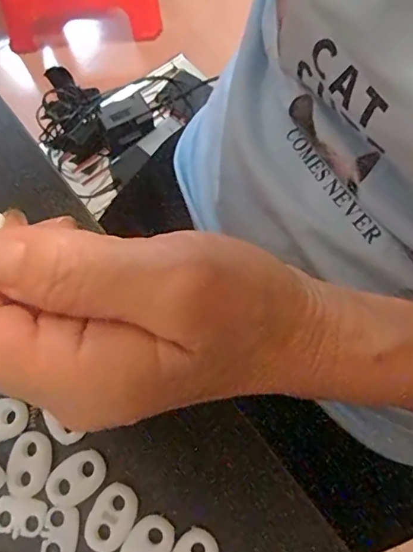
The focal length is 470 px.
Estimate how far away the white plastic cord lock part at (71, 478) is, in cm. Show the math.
Endpoints: (50, 501), (102, 456)
Real span ≈ 2.5 cm
Span in the image = √((102 − 50)² + (501 − 456)²) = 69 px
Depth = focal length × real span ÷ span in the image = 470 × 2.5 ÷ 69 = 17.0 cm
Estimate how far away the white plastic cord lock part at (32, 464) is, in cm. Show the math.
Endpoints: (38, 431), (21, 497)
Real span ≈ 2.5 cm
Span in the image = √((38 − 21)² + (497 − 431)²) = 68 px
Depth = focal length × real span ÷ span in the image = 470 × 2.5 ÷ 68 = 17.3 cm
